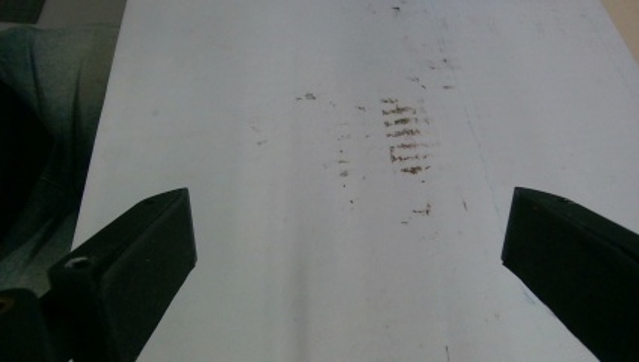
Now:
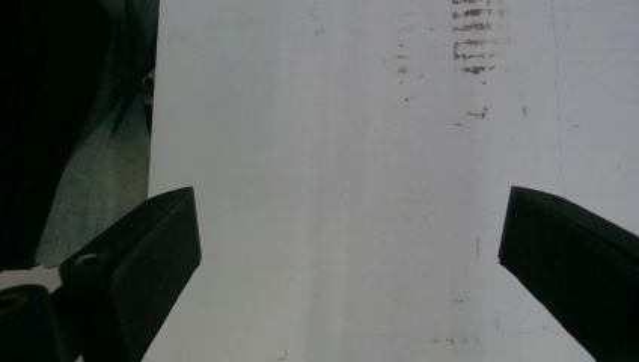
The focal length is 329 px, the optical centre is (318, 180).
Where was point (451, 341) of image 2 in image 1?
out of view
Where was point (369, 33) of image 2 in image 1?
[310, 142]
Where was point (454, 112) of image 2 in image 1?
[399, 210]
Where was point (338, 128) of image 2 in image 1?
[283, 235]
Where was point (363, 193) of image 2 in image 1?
[315, 305]
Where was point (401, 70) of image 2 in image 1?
[343, 173]
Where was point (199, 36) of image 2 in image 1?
[138, 150]
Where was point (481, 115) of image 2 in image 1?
[426, 212]
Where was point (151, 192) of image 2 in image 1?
hidden
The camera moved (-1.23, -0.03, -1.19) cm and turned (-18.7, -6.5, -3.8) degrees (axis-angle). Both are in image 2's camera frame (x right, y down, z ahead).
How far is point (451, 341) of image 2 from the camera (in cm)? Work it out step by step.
In image 1: out of view, so can't triangulate
Depth by eye ≈ 22.7 cm
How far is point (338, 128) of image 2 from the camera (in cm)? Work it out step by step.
In image 1: (283, 235)
Lens distortion: small
Without the rotation = (283, 235) rotated by (18.7, 6.5, 3.8) degrees = (321, 125)
Parallax in x = 321 - 338 = -17 px
Pixels from centre = 321 - 318 = 3 px
Depth = (focal length × move right - pixels from centre × move ahead) / parallax = (329 × (-1.23) - 3 × (-1.19)) / (-17) = (-404.67 - (-3.57)) / (-17) = -401.1 / (-17) = 23.6 cm
